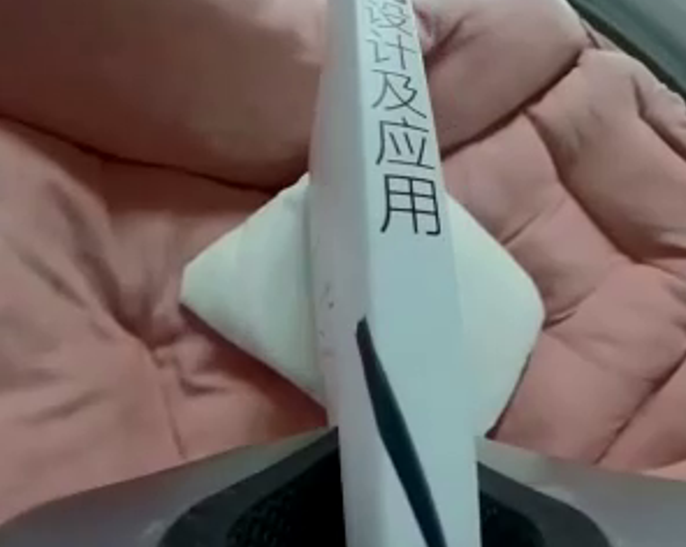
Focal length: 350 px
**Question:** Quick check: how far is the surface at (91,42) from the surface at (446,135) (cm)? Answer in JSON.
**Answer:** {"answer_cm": 32.9}

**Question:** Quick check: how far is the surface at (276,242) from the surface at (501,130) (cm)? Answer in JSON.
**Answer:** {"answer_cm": 31.0}

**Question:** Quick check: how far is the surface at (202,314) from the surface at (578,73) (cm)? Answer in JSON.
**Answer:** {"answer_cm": 50.7}

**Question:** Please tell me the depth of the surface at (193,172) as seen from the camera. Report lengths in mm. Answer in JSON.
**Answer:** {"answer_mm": 243}

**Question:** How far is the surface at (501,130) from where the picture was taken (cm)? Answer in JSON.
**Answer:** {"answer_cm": 36.8}

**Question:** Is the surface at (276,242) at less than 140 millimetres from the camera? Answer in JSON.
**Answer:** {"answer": false}

